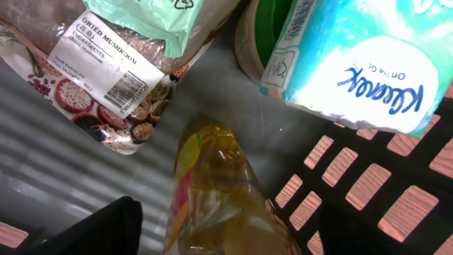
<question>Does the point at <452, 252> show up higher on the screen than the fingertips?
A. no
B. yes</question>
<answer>A</answer>
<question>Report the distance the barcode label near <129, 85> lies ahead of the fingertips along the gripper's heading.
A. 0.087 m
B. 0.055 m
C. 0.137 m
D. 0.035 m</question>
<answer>B</answer>
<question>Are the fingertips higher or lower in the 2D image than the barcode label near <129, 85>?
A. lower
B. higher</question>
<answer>A</answer>
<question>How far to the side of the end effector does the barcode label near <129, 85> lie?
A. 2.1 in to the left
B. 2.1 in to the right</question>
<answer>A</answer>
